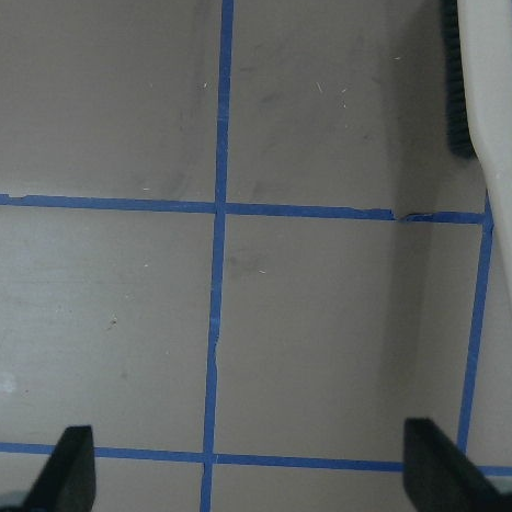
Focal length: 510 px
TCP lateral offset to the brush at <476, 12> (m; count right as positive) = +0.186
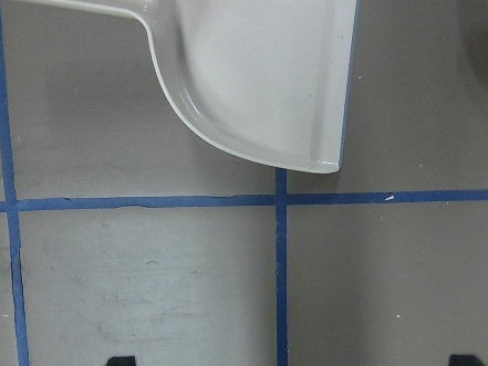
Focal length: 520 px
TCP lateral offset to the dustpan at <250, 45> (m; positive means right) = -0.023
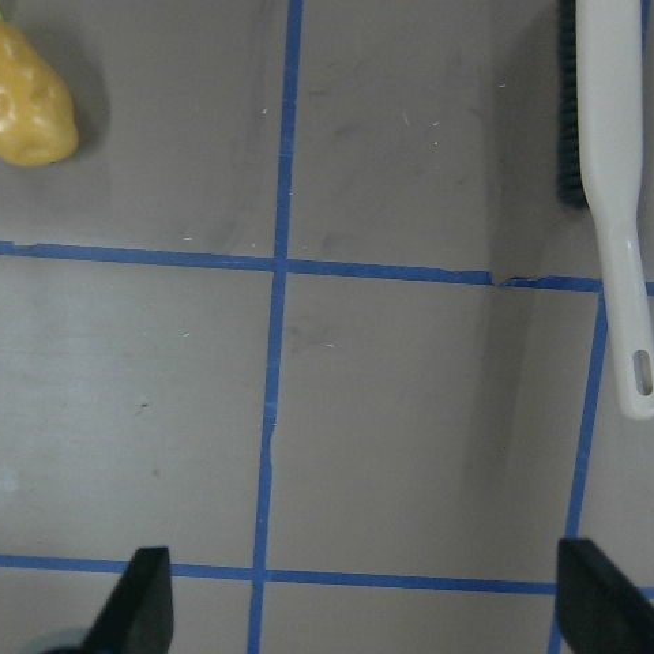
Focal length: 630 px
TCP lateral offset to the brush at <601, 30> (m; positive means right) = +0.162
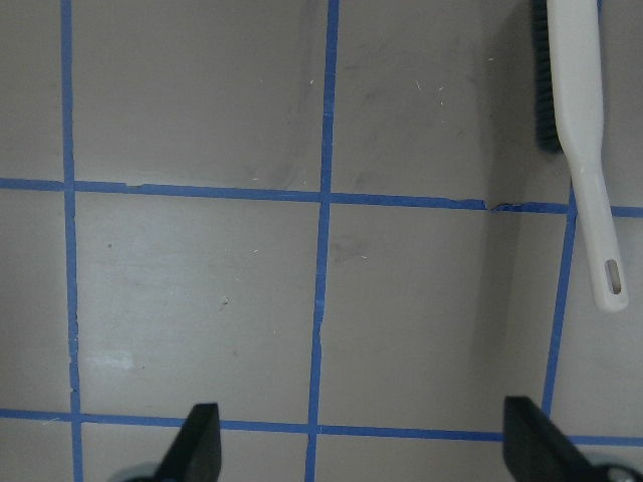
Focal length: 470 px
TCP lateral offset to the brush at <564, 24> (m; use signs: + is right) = +0.179
